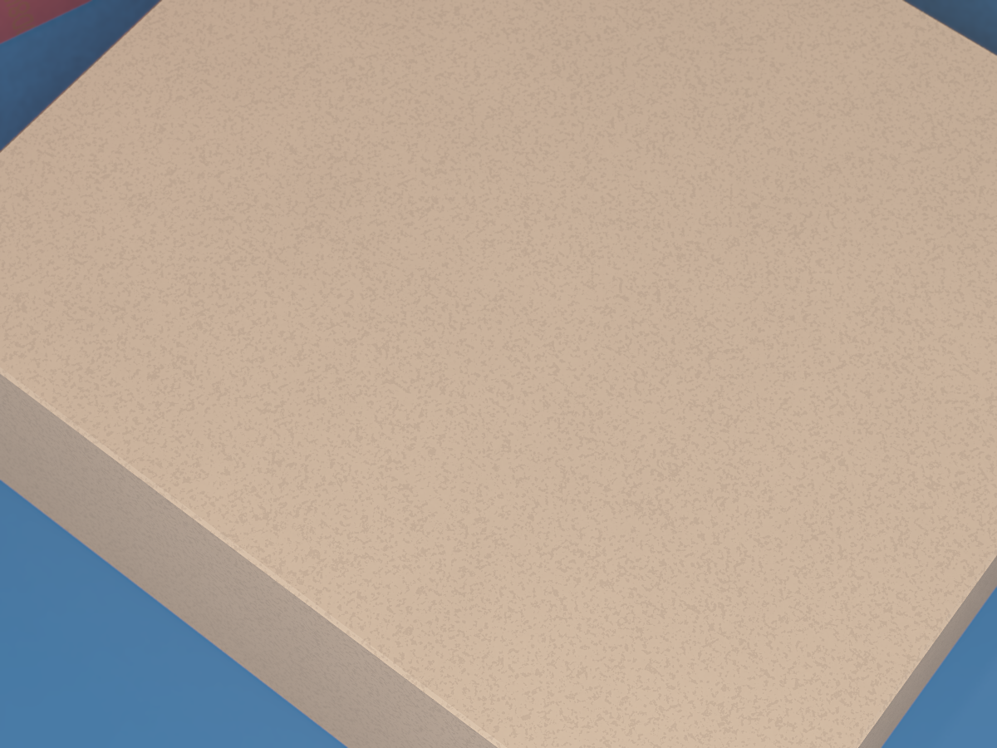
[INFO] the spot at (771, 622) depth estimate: 37.9 cm.
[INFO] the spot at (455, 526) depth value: 38.7 cm.
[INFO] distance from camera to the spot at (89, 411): 39.7 cm.
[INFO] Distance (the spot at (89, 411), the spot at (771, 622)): 13.1 cm.
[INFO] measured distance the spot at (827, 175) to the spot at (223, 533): 13.9 cm.
